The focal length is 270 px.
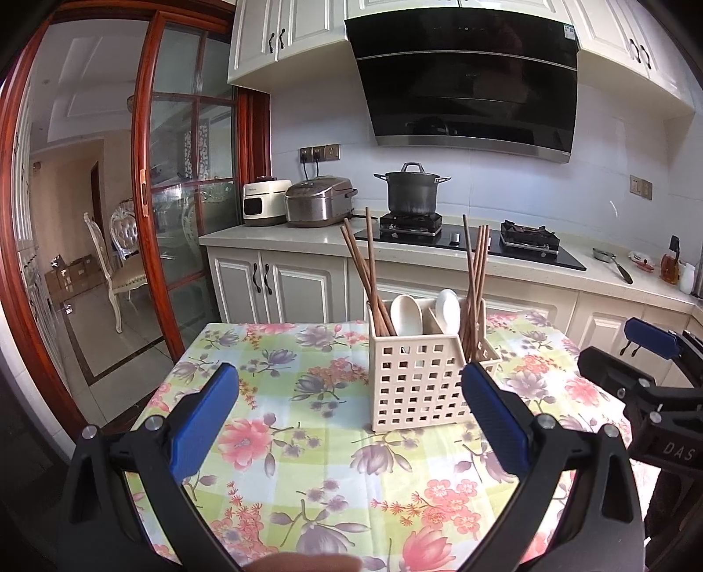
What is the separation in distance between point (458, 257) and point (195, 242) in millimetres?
1332

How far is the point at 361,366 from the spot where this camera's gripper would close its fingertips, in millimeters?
321

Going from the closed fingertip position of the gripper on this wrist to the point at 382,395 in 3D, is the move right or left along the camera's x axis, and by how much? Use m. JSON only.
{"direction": "right", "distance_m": 0.035}

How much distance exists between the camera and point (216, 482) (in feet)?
0.735

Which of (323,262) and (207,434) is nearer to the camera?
(207,434)

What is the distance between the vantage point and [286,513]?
0.201 m

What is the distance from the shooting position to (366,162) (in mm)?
1296

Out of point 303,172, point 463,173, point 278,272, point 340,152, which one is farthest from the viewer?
point 303,172

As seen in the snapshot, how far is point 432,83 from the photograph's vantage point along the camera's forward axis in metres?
0.819

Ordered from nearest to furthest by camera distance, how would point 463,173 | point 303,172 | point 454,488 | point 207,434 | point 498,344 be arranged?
point 207,434 < point 454,488 < point 498,344 < point 463,173 < point 303,172

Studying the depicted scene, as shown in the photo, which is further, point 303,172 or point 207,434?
point 303,172

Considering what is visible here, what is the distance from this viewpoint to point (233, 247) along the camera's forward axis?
3.577 ft

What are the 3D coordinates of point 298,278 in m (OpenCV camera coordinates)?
(-0.191, -0.041, 1.001)

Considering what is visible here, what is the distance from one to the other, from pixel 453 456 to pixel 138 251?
11.833 feet

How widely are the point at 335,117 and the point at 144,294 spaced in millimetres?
2943

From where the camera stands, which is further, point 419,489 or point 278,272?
point 278,272

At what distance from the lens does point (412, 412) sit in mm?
292

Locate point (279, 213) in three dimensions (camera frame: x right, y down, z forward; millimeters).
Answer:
(-341, -369, 1248)

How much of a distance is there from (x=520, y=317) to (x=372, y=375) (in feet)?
1.590

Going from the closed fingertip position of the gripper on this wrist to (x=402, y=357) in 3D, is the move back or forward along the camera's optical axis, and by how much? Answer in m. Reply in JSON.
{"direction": "forward", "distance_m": 0.127}

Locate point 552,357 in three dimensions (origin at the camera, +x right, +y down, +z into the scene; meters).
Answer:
(0.398, 0.132, 0.411)

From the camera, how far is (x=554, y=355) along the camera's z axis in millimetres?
416

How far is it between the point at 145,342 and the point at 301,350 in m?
2.057

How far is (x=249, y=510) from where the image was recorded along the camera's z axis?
19.8 cm

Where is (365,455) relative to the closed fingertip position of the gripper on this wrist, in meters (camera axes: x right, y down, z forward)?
(0.019, 0.159, 0.146)

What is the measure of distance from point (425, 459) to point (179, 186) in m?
1.506

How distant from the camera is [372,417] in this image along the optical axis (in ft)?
0.975
